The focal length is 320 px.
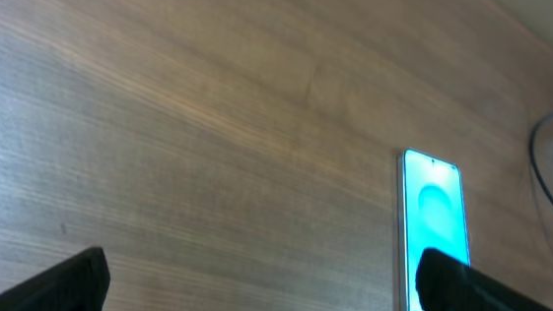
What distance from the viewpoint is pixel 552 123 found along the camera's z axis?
44.1cm

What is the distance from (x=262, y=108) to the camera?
236 mm

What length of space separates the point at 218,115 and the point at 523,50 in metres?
0.49

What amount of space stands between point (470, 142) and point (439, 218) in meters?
0.12

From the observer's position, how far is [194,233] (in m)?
0.19

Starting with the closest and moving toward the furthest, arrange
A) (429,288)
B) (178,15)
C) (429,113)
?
(429,288), (178,15), (429,113)

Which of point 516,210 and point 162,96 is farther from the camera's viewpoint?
point 516,210

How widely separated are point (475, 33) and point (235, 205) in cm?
40.8

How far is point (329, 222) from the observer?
23.3cm

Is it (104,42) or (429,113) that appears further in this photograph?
(429,113)

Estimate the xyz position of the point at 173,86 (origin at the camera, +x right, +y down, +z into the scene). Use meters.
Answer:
(-0.068, -0.046, 0.210)

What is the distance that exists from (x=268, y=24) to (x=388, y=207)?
0.18m

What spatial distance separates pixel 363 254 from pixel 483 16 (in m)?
0.41

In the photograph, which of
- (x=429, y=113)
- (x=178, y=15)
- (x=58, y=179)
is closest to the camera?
(x=58, y=179)

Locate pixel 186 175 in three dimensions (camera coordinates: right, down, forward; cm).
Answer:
(-5.5, 1.2, 19.6)

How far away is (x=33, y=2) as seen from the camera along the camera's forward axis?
7.27 inches

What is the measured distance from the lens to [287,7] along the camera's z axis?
11.01 inches

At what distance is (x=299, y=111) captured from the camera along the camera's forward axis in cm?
25.0

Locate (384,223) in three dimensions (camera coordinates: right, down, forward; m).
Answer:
(0.086, 0.054, 0.256)

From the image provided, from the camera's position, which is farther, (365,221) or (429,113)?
(429,113)

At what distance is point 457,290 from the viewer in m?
0.08

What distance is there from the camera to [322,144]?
252mm

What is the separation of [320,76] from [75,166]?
19.4cm
